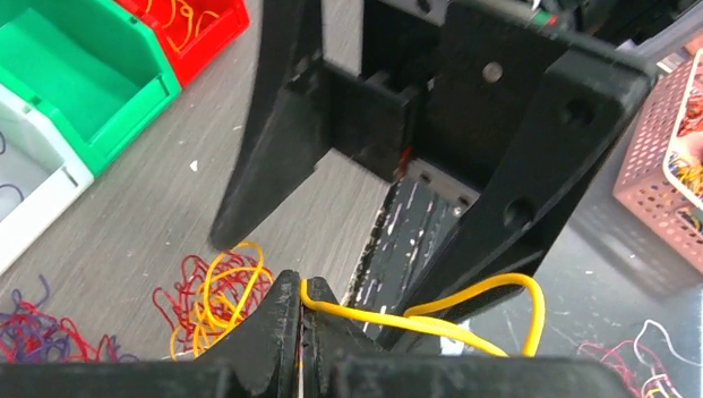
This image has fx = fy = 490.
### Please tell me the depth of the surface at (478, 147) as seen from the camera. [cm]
Maybe 17.9 centimeters.

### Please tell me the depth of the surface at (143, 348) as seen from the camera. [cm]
Maybe 38.7 centimeters.

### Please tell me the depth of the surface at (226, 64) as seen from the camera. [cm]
Maybe 52.9 centimeters.

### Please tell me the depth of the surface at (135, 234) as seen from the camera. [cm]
Maybe 41.9 centimeters.

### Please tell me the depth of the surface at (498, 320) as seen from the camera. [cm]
Maybe 54.8 centimeters.

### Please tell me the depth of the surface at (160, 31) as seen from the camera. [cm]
Maybe 44.0 centimeters.

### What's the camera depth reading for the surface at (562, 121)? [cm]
About 13.2 centimeters.

